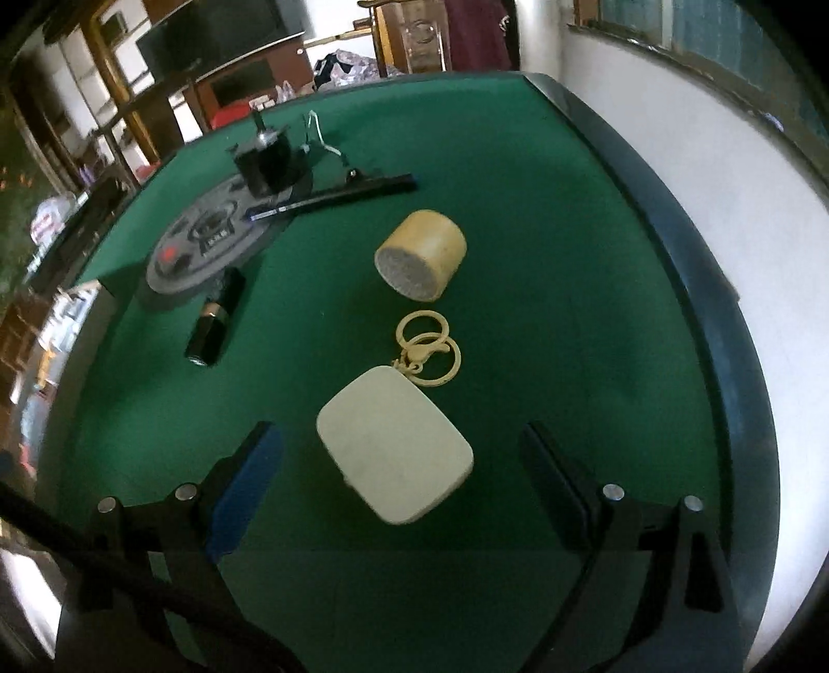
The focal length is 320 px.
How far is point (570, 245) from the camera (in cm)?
17.5
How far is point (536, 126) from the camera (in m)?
0.270
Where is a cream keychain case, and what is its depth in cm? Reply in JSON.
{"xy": [395, 443], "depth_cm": 11.6}
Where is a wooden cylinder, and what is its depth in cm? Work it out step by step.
Location: (421, 255)
Opposite edges: (393, 231), (452, 278)
Apparent size = √((452 - 393)² + (278 - 231)²) = 75 px
Actual size ≈ 3.6 cm
Distance from the camera = focal length × actual size / apparent size = 320 × 3.6 / 75 = 15.4 cm
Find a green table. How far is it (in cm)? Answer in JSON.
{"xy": [544, 218], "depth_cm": 19.0}
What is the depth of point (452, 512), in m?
0.117
